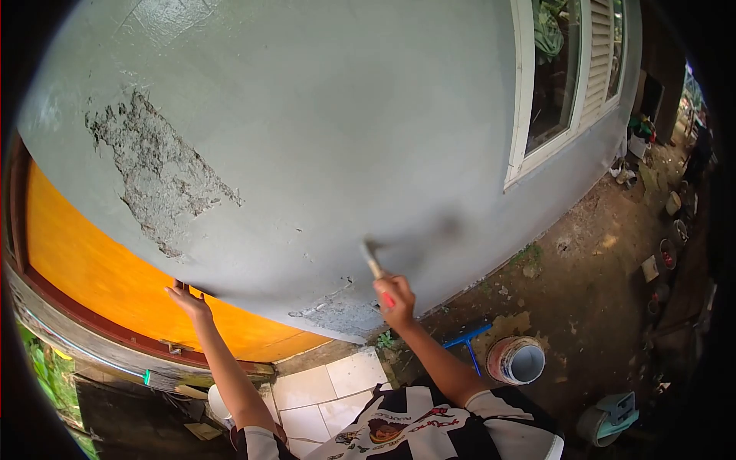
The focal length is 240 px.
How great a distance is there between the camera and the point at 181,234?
1.188 feet

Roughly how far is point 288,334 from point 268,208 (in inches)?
44.90

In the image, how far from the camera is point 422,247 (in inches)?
30.41

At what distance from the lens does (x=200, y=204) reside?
0.34 meters

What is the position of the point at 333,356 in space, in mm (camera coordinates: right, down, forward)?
(-250, 1009, 1574)

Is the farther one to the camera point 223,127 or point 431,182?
point 431,182

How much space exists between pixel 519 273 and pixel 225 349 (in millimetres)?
1840

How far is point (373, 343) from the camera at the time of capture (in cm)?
155.6

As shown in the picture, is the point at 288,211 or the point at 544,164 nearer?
the point at 288,211

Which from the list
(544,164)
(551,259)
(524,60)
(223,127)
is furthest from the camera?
(551,259)

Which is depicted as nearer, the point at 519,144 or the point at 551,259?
the point at 519,144

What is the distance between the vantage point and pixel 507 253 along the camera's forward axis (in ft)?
4.69

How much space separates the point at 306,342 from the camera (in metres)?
1.52

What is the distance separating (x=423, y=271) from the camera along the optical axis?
96.1cm

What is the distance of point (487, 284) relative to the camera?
5.026ft

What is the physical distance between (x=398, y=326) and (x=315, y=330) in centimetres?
63.7

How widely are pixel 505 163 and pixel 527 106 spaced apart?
0.638 feet

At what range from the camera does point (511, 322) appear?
132.7 cm

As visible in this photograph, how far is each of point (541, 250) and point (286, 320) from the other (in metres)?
1.84

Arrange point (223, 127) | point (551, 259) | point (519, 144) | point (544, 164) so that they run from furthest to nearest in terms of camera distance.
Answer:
point (551, 259) > point (544, 164) > point (519, 144) > point (223, 127)

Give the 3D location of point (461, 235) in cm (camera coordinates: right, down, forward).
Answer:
(36.4, 4.4, 85.0)

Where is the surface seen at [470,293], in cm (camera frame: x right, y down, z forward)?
(74.9, 49.8, 152.3)

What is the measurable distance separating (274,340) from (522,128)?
1.61 m
